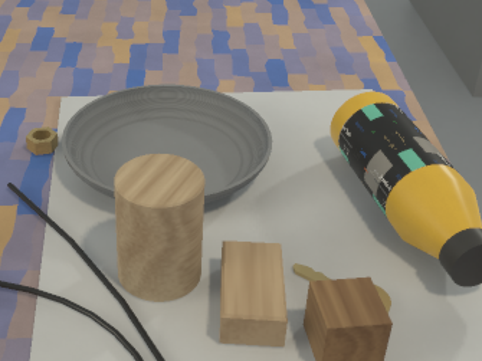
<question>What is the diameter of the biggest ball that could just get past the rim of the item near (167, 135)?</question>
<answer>0.135 m.</answer>
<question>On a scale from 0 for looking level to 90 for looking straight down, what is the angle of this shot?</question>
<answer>36°.</answer>
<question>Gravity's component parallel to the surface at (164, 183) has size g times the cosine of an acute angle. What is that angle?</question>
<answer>90°.</answer>
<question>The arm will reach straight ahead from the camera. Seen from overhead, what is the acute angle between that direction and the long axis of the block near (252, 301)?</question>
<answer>3°.</answer>
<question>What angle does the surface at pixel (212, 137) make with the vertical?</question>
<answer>89°.</answer>
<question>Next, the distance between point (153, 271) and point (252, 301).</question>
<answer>0.054 m.</answer>
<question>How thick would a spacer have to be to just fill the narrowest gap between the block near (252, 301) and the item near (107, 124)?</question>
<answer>0.038 m.</answer>
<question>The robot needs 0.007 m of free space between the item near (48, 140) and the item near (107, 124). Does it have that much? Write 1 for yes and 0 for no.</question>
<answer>1</answer>
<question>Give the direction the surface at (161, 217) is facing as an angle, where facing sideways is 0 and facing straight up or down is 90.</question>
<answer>0°.</answer>
